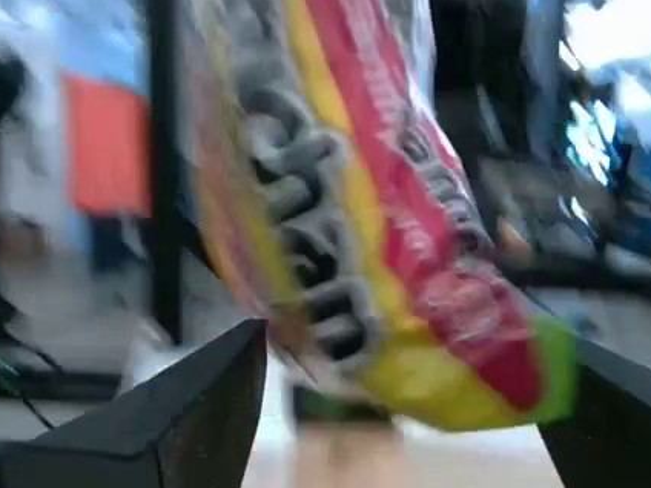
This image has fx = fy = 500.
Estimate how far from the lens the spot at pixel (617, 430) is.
0.071 meters
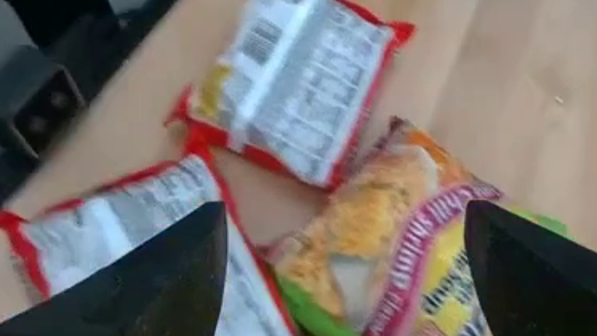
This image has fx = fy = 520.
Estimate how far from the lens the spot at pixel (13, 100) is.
0.255 meters
